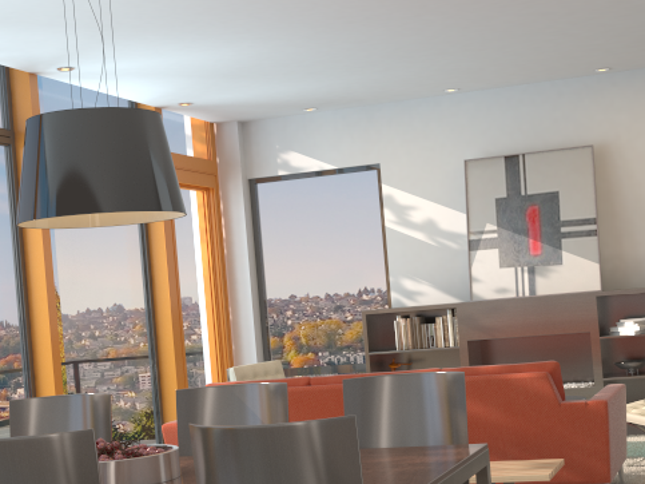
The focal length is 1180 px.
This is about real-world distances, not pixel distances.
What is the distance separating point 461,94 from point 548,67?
1175mm

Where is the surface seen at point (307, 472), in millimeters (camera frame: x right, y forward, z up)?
(-37, 2972, -582)

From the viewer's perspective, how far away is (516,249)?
35.5 feet

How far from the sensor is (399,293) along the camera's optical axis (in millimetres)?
11480

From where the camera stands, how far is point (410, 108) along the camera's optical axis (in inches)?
452

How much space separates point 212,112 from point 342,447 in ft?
28.3

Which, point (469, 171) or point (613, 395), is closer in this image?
point (613, 395)

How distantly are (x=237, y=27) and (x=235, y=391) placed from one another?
12.8 ft

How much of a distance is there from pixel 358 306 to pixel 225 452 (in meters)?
8.69

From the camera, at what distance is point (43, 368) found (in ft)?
29.1

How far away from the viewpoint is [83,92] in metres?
10.1

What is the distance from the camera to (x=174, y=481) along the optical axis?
3906 millimetres

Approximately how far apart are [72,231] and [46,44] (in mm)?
1976

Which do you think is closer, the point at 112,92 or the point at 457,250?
the point at 112,92

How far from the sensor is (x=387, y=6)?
25.5 ft

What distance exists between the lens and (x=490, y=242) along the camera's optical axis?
10905 millimetres

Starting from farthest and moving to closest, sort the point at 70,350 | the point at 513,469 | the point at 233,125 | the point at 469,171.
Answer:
the point at 233,125, the point at 469,171, the point at 70,350, the point at 513,469

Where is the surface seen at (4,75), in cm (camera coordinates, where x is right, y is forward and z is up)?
(-235, 897, 123)

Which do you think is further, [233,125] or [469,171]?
[233,125]

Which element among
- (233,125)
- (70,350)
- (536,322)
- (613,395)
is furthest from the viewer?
(233,125)

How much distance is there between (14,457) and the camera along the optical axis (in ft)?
10.6

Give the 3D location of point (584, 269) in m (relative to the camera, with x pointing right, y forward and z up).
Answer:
(2.35, 10.55, -0.25)

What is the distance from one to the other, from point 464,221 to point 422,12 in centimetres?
360
